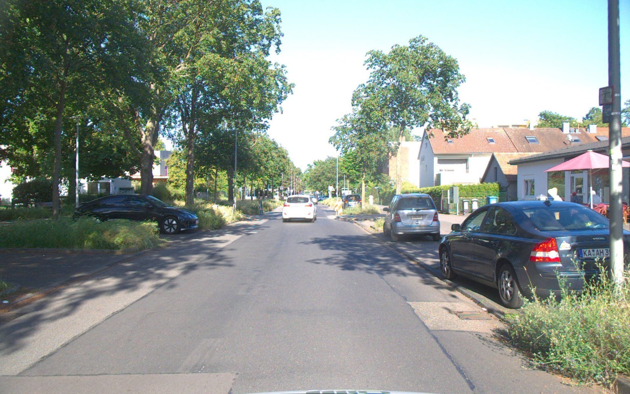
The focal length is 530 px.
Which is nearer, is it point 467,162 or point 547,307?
point 547,307

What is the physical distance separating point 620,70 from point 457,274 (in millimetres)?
4903

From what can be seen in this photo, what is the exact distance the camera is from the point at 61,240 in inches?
582

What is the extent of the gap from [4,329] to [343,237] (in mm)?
13543

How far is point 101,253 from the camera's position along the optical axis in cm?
1402

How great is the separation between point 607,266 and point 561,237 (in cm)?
84

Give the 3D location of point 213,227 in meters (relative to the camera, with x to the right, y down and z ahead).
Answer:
(-4.86, 1.47, 24.14)

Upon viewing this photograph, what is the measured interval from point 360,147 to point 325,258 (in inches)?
1133

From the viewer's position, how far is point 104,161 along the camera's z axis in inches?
1663

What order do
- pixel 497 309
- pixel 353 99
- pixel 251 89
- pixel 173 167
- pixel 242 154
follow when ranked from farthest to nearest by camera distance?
pixel 173 167
pixel 242 154
pixel 251 89
pixel 353 99
pixel 497 309

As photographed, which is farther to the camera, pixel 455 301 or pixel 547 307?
pixel 455 301

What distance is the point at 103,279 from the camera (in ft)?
33.1

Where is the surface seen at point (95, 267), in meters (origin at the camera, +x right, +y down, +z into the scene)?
(-4.87, 1.52, 11.47)

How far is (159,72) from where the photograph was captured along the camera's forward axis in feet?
55.0

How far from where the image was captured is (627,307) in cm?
507

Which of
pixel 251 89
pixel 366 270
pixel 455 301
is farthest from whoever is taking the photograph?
pixel 251 89

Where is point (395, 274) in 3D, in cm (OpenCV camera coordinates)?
(152, 155, 1066)

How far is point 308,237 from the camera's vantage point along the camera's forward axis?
743 inches

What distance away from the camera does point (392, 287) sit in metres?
9.20

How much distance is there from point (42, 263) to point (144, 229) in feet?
11.8

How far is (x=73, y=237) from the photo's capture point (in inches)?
576

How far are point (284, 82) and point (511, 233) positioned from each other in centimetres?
2601

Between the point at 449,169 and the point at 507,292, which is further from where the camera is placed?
the point at 449,169
